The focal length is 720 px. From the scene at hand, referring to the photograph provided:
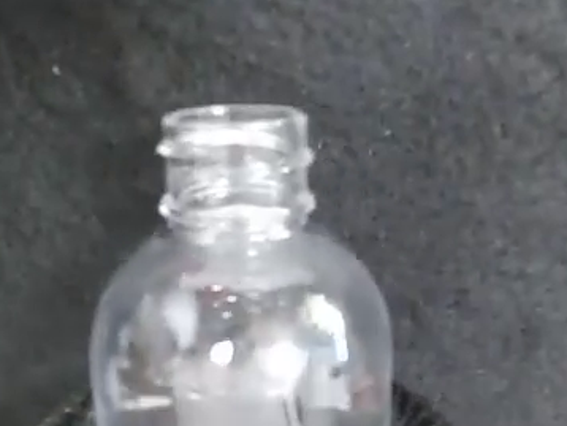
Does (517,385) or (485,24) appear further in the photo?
(517,385)

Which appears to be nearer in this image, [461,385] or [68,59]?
[68,59]

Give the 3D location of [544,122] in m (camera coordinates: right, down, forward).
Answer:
(0.043, -0.015, 0.120)

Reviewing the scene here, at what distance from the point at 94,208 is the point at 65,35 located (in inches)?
1.07

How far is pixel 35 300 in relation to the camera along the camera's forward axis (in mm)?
122

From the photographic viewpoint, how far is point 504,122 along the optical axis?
0.120 meters

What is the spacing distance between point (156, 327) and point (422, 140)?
0.053 m

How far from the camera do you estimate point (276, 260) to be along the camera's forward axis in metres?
0.102

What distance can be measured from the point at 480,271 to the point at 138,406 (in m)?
0.065

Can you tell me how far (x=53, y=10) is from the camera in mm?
107

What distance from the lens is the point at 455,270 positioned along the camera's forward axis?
0.128 m

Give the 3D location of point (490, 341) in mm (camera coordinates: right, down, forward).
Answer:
(38, 24, 134)

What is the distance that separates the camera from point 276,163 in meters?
0.103

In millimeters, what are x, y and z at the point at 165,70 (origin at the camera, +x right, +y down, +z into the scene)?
(-18, -22, 111)

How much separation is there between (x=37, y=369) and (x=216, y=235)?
49mm

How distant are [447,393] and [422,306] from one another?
20 mm

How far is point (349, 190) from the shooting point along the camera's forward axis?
0.121m

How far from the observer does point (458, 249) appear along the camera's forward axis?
0.127m

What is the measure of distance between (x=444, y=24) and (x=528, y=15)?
0.013 metres

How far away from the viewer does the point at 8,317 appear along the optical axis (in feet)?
0.403

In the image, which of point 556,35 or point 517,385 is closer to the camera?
point 556,35
